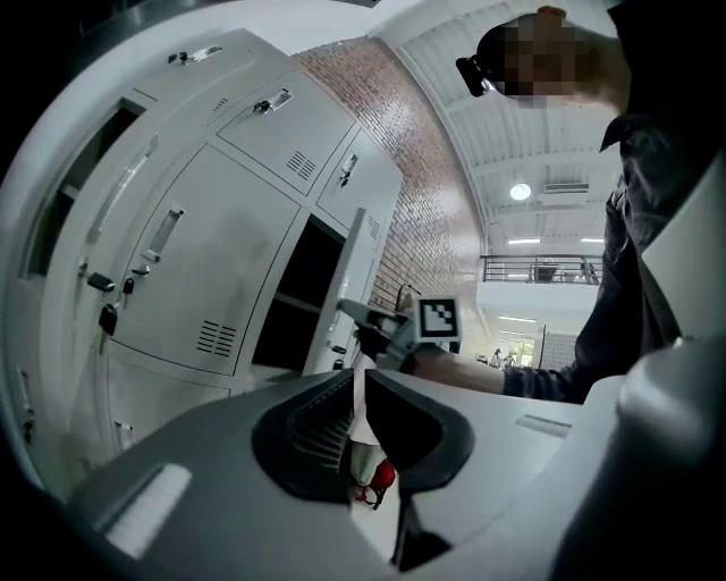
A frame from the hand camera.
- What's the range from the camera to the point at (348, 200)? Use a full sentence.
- The point at (348, 200) appears at a camera distance of 1.6 ft.
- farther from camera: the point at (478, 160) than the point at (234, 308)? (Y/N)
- Y
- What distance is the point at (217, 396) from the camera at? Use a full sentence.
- In camera coordinates, the point at (217, 396) has a depth of 0.9 ft.
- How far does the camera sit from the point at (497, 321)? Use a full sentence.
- From the lens, the point at (497, 321) is about 18.0 ft away.
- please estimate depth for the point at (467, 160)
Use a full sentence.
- Looking through the camera, the point at (467, 160) is about 11.5 ft away.
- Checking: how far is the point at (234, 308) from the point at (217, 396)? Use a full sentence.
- The vector from the point at (234, 308) to the point at (217, 396) has a length of 0.7 ft.
